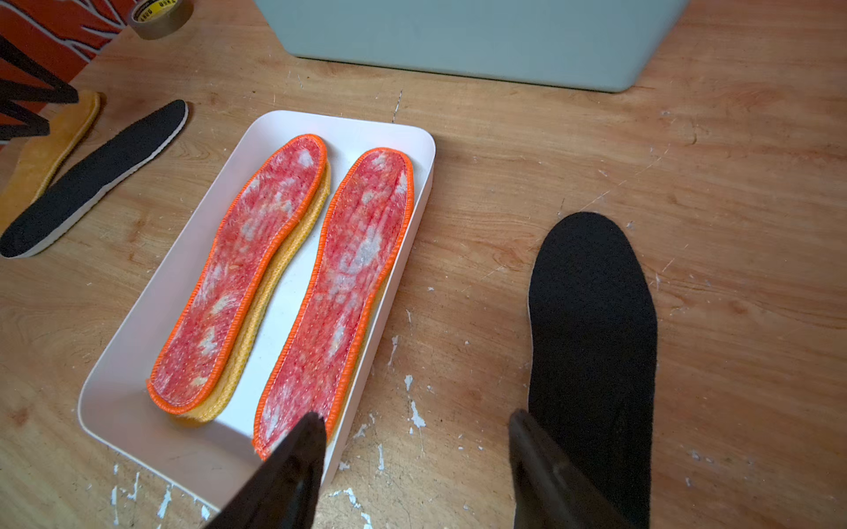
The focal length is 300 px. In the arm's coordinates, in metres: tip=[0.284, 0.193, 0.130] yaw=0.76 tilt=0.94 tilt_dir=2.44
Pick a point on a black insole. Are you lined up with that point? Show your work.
Black insole: at (592, 313)
Going straight down, the gripper lands at: (441, 423)
Gap right in the picture ≈ 0.108 m
Gap up in the picture ≈ 0.064 m
Picture right, in the arm's axes = (cos(yaw), sin(yaw)) = (cos(0.76), sin(0.76)) = (0.725, 0.689)
Picture up, in the arm's axes = (-sin(yaw), cos(yaw)) = (-0.689, 0.725)
Move = gap right × picture right + gap up × picture up = 0.108 × (0.725, 0.689) + 0.064 × (-0.689, 0.725) = (0.034, 0.121) m
Target = tip + move = (0.284, 0.193) + (0.034, 0.121) = (0.318, 0.314) m
Length of the move = √(0.034² + 0.121²) = 0.126 m
Lined up (within 0.02 m)? 0.126 ≥ 0.02, so no
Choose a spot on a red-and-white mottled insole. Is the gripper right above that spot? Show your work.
Red-and-white mottled insole: at (269, 206)
Going straight down, the gripper lands at: (441, 423)
Gap right in the picture ≈ -0.148 m
Gap up in the picture ≈ 0.160 m
Picture right, in the arm's axes = (cos(yaw), sin(yaw)) = (cos(0.76), sin(0.76)) = (0.725, 0.689)
Picture up, in the arm's axes = (-sin(yaw), cos(yaw)) = (-0.689, 0.725)
Move = gap right × picture right + gap up × picture up = -0.148 × (0.725, 0.689) + 0.160 × (-0.689, 0.725) = (-0.218, 0.014) m
Target = tip + move = (0.284, 0.193) + (-0.218, 0.014) = (0.066, 0.207) m
Length of the move = √((-0.218)² + 0.014²) = 0.218 m
Lined up (within 0.02 m)? 0.218 ≥ 0.02, so no
